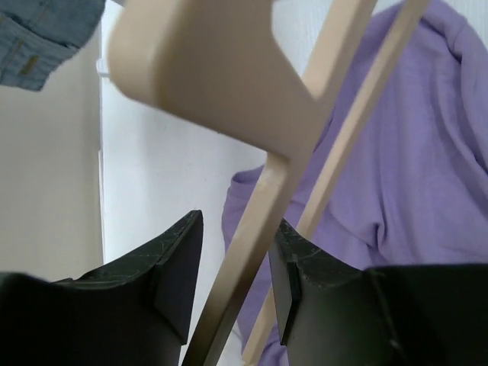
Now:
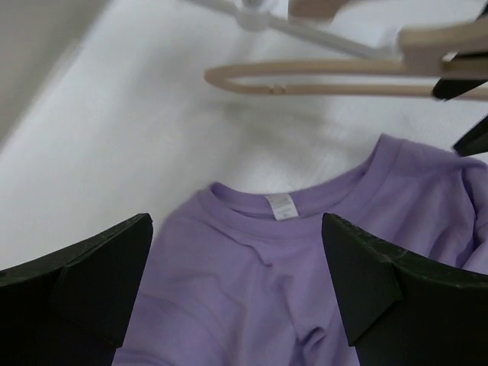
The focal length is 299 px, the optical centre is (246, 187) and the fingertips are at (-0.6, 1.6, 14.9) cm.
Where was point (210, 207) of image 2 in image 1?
[242, 194]
